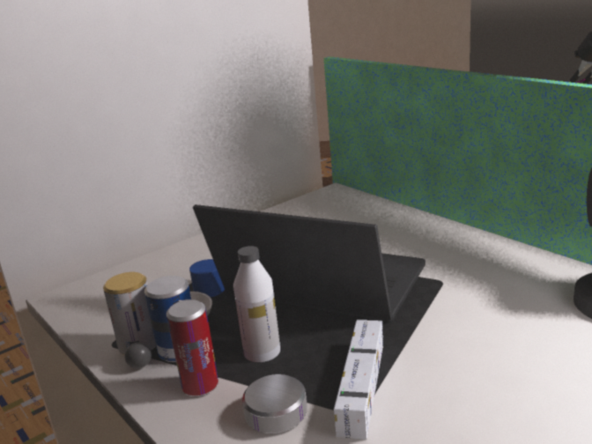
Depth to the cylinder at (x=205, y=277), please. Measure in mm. 1130 millimetres
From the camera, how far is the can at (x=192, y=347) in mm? 853 millimetres
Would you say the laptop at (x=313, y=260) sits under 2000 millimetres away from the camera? yes
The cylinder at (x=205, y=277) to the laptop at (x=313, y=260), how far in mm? 241 millimetres
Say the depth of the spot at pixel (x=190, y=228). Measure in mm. 1485 millimetres
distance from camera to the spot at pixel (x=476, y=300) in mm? 1047 millimetres
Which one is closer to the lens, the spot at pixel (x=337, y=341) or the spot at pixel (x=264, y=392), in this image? the spot at pixel (x=264, y=392)
